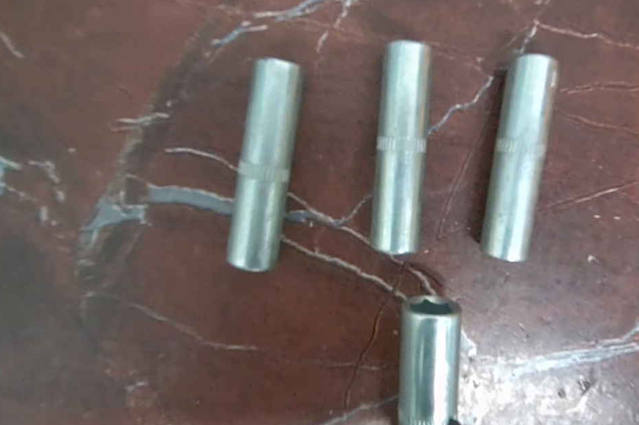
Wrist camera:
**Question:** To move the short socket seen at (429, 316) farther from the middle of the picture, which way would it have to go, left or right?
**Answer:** right

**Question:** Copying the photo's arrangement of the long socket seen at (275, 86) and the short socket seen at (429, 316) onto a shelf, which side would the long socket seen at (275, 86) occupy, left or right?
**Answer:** left

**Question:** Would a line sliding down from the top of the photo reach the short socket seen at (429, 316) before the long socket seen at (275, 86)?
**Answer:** no

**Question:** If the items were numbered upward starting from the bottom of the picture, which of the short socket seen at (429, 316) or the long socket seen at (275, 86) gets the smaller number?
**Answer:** the short socket

